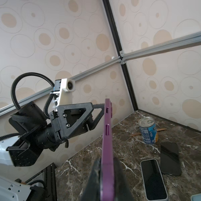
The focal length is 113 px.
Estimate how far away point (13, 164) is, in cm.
28.6
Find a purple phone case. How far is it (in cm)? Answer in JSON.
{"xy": [107, 139], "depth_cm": 9.0}
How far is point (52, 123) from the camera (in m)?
0.25
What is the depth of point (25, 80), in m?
0.61
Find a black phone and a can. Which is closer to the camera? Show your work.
Black phone: at (170, 159), depth ≈ 48.7 cm
Can: at (148, 130), depth ≈ 55.9 cm
Depths: 48.7 < 55.9
Answer: black phone
